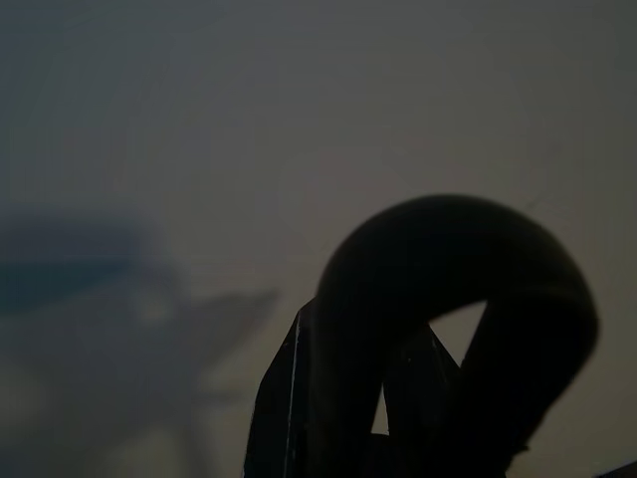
Depth reading at pixel column 202, row 237?
Options: 0.188 metres | 0.051 metres | 0.122 metres | 0.079 metres
0.188 metres
Give the 3D distance separating pixel column 202, row 237 and pixel column 177, row 264.
Options: 0.005 metres | 0.020 metres | 0.010 metres | 0.039 metres
0.020 metres
How far away from the viewer does pixel column 214, row 273 sit?
Options: 0.282 metres | 0.142 metres | 0.200 metres | 0.397 metres
0.200 metres
Say the depth of pixel column 130, row 320.
Options: 0.987 metres | 0.354 metres | 0.591 metres | 0.212 metres
0.212 metres
